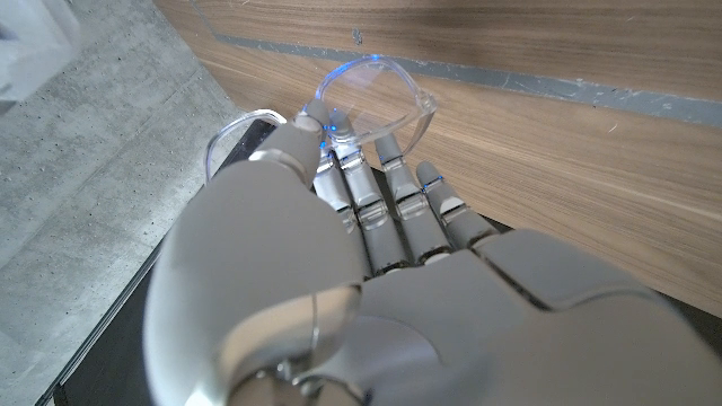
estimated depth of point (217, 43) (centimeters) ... 57.7
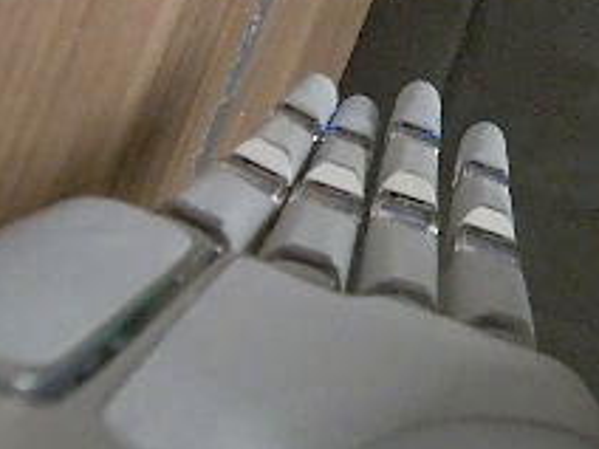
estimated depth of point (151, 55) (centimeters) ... 19.2
